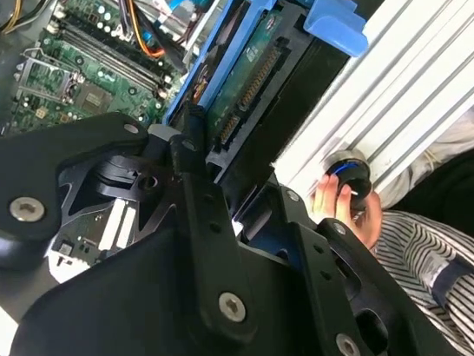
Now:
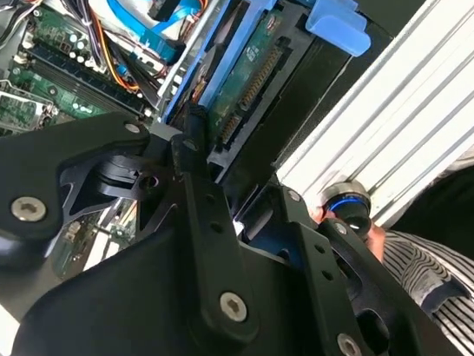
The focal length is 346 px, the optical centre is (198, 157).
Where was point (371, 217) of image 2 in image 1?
[371, 182]
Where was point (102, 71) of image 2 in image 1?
[128, 39]
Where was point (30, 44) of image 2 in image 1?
[62, 14]
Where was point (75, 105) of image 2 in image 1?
[99, 73]
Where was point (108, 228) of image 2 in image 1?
hidden
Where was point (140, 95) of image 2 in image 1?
[160, 63]
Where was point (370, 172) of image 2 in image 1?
[369, 140]
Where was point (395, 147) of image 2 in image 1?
[392, 116]
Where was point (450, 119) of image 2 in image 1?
[442, 89]
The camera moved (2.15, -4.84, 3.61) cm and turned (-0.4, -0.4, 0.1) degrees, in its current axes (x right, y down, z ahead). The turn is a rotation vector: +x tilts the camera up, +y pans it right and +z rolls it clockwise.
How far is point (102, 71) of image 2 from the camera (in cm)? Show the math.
Same point in image 1: (128, 39)
Lens distortion: small
With the camera's turn undone = (128, 39) rotated by (0.4, 0.4, -0.1) degrees = (130, 37)
Shift in y = 37 - 71 = -34 px
Pixels from centre = 37 - 157 = -120 px
Depth = (focal length · move down - pixels from centre · move ahead) / shift = (346 · (-4.84) - (-120) · 3.61) / (-34) = (-1674.64 - (-433.2)) / (-34) = -1241.44 / (-34) = 36.5 cm
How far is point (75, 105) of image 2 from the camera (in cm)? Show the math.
Same point in image 1: (99, 73)
Lens distortion: small
With the camera's turn undone = (99, 73) rotated by (0.4, 0.4, -0.1) degrees = (101, 71)
Shift in y = 71 - 105 = -34 px
Pixels from centre = 71 - 157 = -86 px
Depth = (focal length · move down - pixels from centre · move ahead) / shift = (346 · (-4.84) - (-86) · 3.61) / (-34) = (-1674.64 - (-310.46)) / (-34) = -1364.18 / (-34) = 40.1 cm
